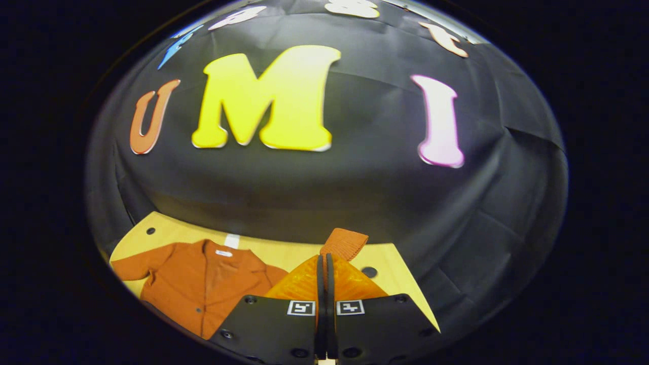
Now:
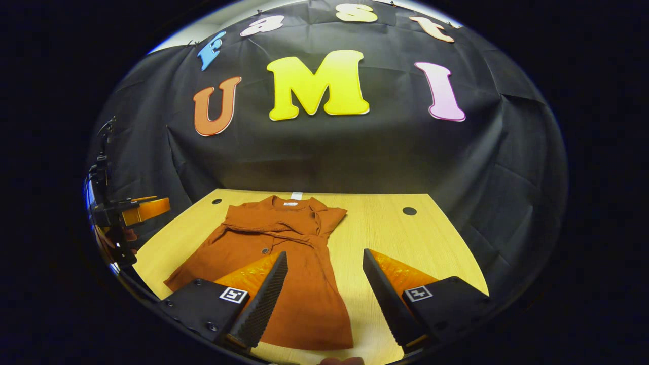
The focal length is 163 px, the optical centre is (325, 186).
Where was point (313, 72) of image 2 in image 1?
[257, 76]
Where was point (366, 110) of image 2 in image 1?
[324, 145]
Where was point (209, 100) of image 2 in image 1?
[146, 107]
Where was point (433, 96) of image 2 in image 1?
[428, 126]
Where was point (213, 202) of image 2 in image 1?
[147, 230]
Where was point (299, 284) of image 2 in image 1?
hidden
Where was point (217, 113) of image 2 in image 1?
[147, 127]
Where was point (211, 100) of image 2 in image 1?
[147, 108]
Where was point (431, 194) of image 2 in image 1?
[397, 245]
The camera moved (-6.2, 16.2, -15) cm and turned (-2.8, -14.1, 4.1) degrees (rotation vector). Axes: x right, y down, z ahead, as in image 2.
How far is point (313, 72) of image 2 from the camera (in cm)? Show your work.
In image 1: (257, 76)
Lens distortion: too large to triangulate
Depth ≈ 42.6 cm
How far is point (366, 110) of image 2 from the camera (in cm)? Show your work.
In image 1: (324, 145)
Lens distortion: too large to triangulate
Depth ≈ 47.1 cm
